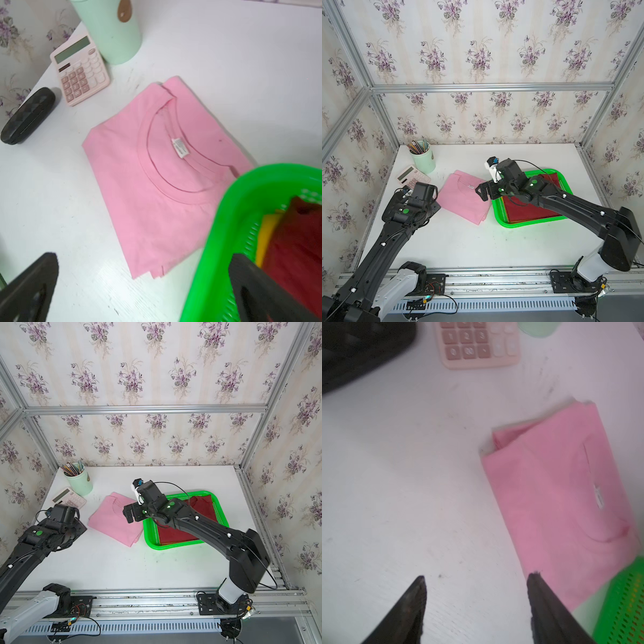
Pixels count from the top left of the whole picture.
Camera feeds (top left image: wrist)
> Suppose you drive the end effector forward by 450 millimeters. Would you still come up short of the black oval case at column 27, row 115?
nope
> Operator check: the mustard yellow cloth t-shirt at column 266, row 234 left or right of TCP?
My answer: right.
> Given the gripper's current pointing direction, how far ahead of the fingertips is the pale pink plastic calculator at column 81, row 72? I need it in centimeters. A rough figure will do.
Still 39 centimeters.
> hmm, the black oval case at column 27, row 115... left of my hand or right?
I'm going with left.
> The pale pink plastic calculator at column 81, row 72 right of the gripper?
nope
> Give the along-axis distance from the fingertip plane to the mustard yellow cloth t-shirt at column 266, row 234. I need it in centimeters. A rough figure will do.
About 9 centimeters.
